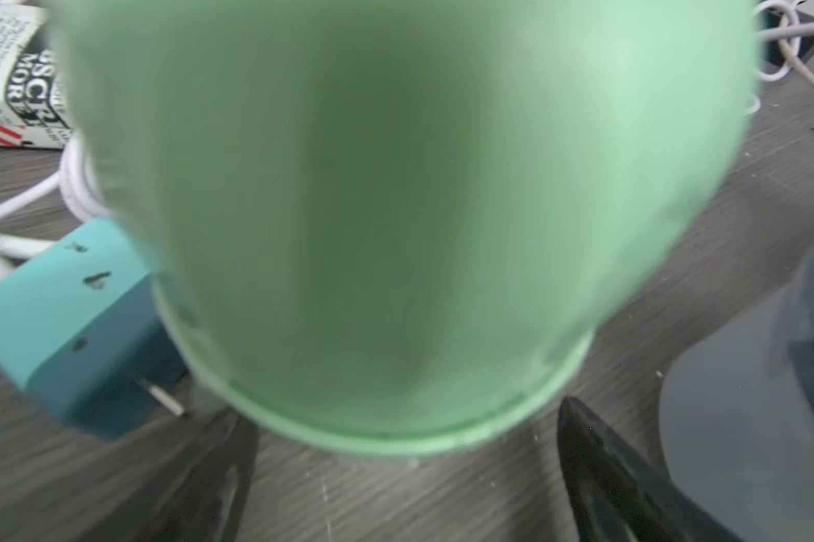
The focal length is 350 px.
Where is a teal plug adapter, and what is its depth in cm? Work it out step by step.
Location: (67, 327)
Endpoints: (30, 260), (140, 424)
Size in pixels = sqrt((140 - 30)^2 + (424 - 260)^2) = 197 px
Actual size: about 4.8 cm
Depth = focal length * actual size / size in pixels = 350 * 4.8 / 197 = 8.5 cm
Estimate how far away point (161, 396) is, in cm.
9.6
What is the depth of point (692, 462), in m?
0.10
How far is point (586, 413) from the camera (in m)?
0.09
